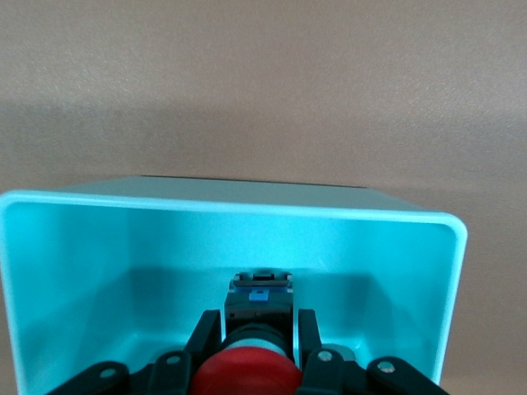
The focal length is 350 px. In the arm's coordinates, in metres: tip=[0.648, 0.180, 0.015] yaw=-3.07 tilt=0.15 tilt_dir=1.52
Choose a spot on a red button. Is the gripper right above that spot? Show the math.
Red button: pixel (246, 381)
Where the gripper would land: (263, 300)
Error right in the picture: about 0.001 m
Error up in the picture: about 0.019 m (measured in the arm's xy plane; from this camera angle, the point appears below the landing spot)
Picture right, in the arm's axes = (cos(yaw), sin(yaw)) = (cos(-3.07), sin(-3.07)) = (-0.997, -0.072)
Picture up, in the arm's axes = (-sin(yaw), cos(yaw)) = (0.072, -0.997)
Move = error right * picture right + error up * picture up = 0.001 * (-0.997, -0.072) + 0.019 * (0.072, -0.997) = (0.000, -0.019) m
Target = tip + move = (0.648, 0.180) + (0.000, -0.019) = (0.648, 0.161) m
Length of the move = sqrt(0.000^2 + (-0.019)^2) = 0.019 m
Lined up (within 0.02 m)? 0.019 < 0.02, so yes
